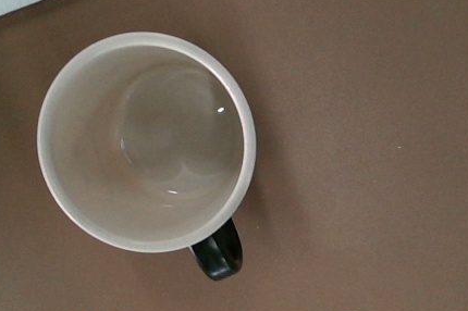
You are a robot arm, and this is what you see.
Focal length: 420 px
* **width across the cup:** 95mm
